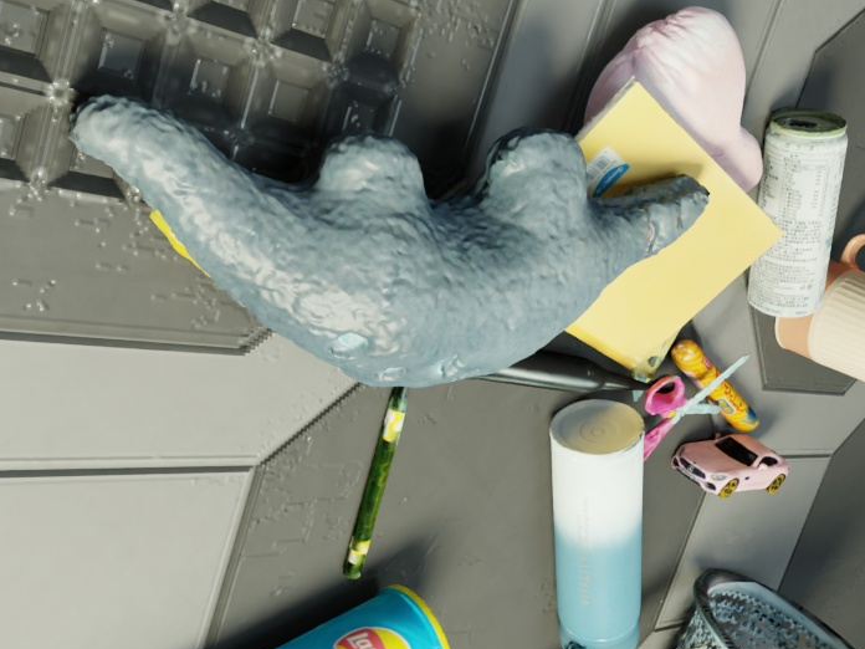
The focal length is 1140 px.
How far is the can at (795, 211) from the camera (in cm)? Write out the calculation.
Endpoints: (810, 109), (783, 318)
True size ≈ 15.5 cm
Size in pixels = √((810 − 783)² + (318 − 109)²) = 211 px
Distance from the camera = focal length × true size / size in pixels = 1140 × 15.5 / 211 = 83.7 cm
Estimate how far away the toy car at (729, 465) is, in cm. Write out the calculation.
Endpoints: (677, 471), (784, 459)
True size ≈ 8.7 cm
Size in pixels = √((784 − 677)² + (471 − 459)²) = 108 px
Distance from the camera = focal length × true size / size in pixels = 1140 × 8.7 / 108 = 91.8 cm
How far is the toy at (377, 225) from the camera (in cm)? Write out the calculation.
Endpoints: (74, 145), (708, 197)
True size ≈ 32.0 cm
Size in pixels = √((708 − 74)² + (197 − 145)²) = 636 px
Distance from the camera = focal length × true size / size in pixels = 1140 × 32.0 / 636 = 57.4 cm
